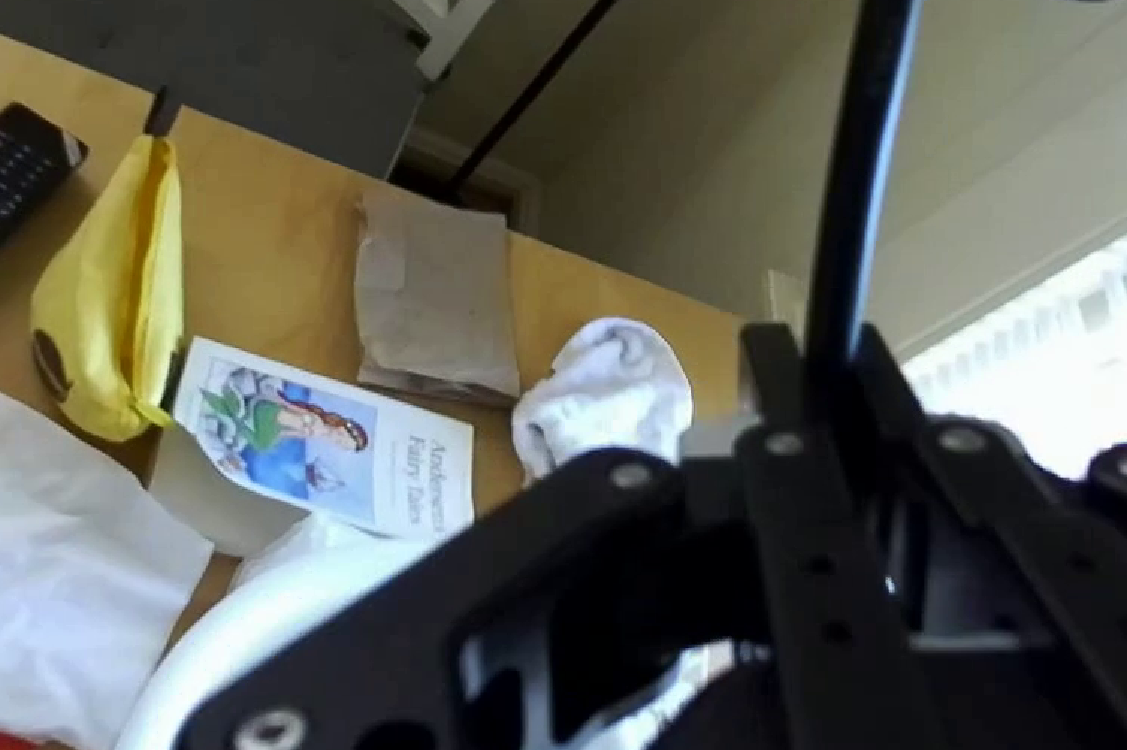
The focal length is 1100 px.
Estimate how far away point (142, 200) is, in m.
0.680
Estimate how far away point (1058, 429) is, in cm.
89.4
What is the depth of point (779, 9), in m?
1.496
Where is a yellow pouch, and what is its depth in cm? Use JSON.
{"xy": [105, 307], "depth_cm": 63.0}
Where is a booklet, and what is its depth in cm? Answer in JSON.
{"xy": [344, 451], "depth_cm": 69.5}
